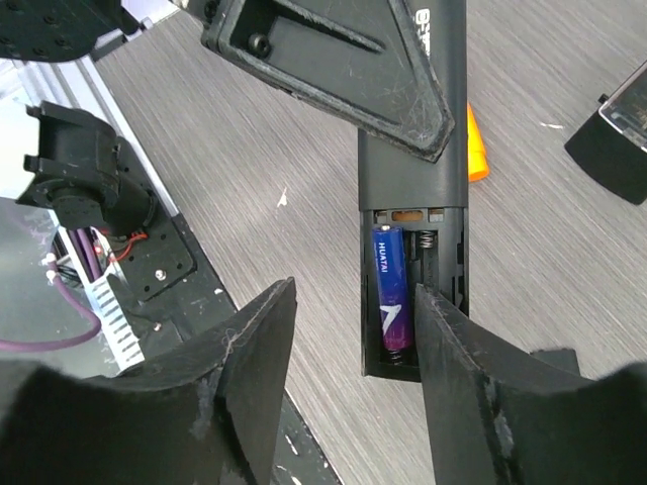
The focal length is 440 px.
Input: Say how far the table at [578, 263] is from the grey metal spring at [426, 243]. Use centimeters.
Output: 31.9 centimetres
Input: Okay, the table at [578, 263] versus the remote control at [411, 187]: which one's closer to the camera?
Output: The remote control
Input: Estimate how far from the lens the battery at [391, 293] is. Use centimeters.
Output: 14.6 centimetres
Input: Guess how far the grey metal spring at [426, 243] is from the lens. Use centimeters.
Output: 14.5 centimetres
Input: Please report how much more distance separates the camera from the surface at [324, 427] than from the surface at [206, 432]. Use centimeters.
Output: 33.1 centimetres
